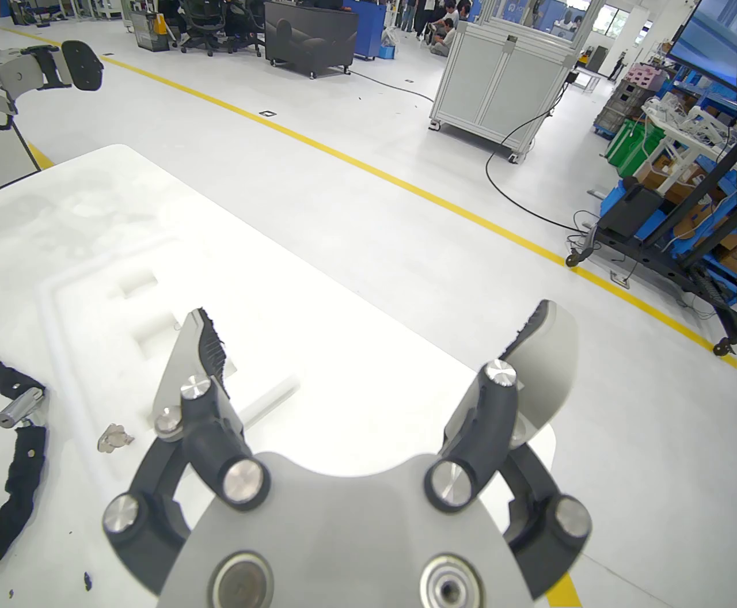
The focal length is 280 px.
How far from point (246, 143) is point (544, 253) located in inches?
80.09

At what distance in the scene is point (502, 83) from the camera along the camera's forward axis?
81.79 inches

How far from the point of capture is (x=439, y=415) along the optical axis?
33.4 centimetres

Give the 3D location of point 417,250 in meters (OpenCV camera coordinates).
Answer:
(0.300, -0.226, 1.412)

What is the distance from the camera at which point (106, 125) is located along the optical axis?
1724 mm

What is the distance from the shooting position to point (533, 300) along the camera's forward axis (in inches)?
52.27

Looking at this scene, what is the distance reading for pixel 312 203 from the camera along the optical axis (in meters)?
1.511

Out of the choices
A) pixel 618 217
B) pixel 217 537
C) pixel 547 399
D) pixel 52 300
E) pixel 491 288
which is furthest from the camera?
pixel 618 217

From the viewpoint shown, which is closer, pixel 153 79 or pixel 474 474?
pixel 474 474

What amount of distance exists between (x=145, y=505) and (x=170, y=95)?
119.58 inches

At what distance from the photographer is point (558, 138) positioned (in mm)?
3139

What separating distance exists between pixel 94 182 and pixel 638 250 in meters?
2.416

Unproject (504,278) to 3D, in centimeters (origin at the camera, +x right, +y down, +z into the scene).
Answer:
(75.0, -8.2, 139.1)

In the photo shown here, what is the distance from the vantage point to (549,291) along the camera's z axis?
1.392 meters

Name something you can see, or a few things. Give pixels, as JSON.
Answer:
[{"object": "lock", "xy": [22, 407]}]

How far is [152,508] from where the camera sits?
66 mm

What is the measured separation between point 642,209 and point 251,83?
10.623 ft

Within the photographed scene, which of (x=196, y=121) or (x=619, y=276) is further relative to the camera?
(x=196, y=121)
